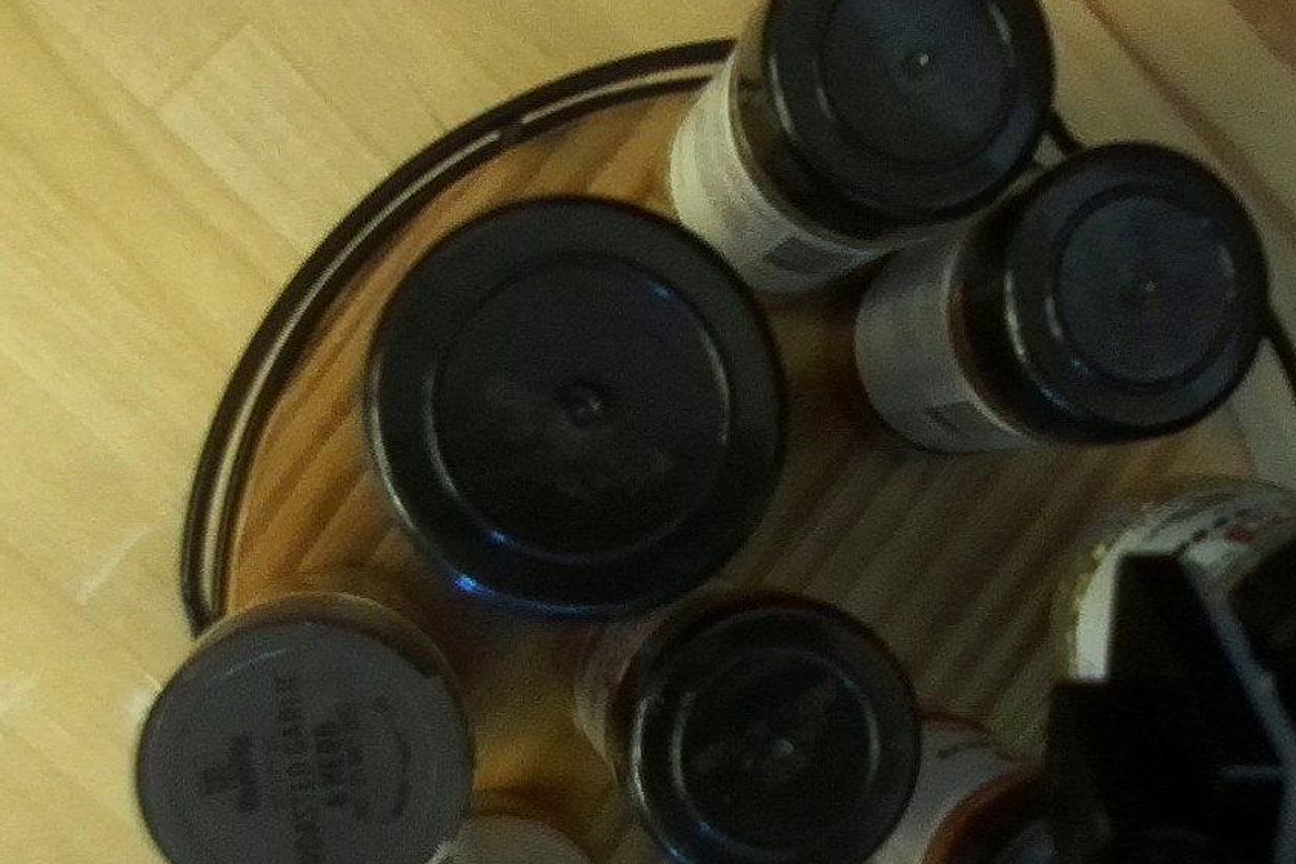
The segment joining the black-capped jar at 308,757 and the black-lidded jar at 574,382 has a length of 6.1 cm.
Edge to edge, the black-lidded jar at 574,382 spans 5.2 cm.
